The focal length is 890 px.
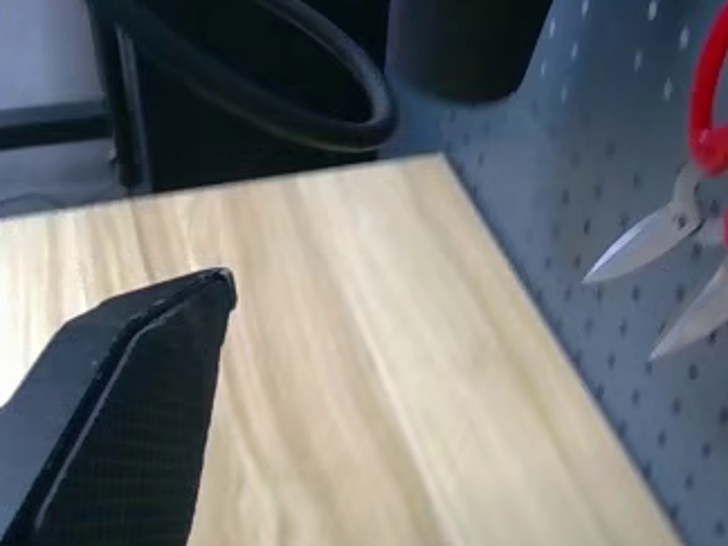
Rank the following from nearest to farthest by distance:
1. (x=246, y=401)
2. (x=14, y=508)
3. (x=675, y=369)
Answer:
1. (x=14, y=508)
2. (x=675, y=369)
3. (x=246, y=401)

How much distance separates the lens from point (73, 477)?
7.0cm

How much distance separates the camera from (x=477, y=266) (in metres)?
0.527

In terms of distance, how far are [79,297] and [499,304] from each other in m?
0.232

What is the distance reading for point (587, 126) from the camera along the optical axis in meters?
0.420

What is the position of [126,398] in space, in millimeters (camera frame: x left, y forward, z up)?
(20, 78, -11)

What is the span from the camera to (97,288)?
0.508 metres

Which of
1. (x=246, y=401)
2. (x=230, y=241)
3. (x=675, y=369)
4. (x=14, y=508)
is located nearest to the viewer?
(x=14, y=508)

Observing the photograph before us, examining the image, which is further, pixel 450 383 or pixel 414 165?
pixel 414 165

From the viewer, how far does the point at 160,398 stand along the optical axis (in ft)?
0.280

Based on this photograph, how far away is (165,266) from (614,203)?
0.261 meters

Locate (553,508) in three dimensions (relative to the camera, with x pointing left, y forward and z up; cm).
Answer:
(-8.8, 40.7, -10.9)

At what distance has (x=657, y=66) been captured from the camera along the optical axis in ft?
1.143

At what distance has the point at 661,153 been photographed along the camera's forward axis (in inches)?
14.20

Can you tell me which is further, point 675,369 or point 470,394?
point 470,394

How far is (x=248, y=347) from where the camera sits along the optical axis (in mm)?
474

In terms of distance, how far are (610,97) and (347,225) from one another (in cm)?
20.8

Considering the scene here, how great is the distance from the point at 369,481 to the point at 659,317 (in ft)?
0.501

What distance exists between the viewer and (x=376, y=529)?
0.399 metres

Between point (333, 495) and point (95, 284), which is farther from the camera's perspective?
point (95, 284)

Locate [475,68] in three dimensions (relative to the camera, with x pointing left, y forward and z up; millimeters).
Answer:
(-46, 357, 84)
